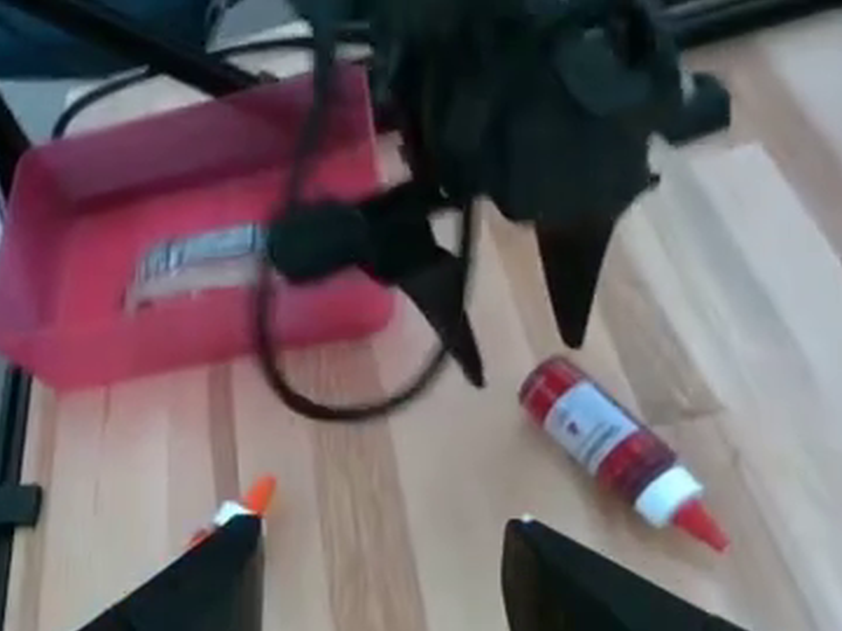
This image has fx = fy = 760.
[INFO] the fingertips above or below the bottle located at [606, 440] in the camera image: below
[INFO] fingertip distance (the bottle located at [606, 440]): 11.1 in
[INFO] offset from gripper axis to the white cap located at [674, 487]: right: 6.0 in and down: 3.7 in
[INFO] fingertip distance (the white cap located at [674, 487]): 11.0 in
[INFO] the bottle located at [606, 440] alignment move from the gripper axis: right: 5.0 in and down: 3.2 in
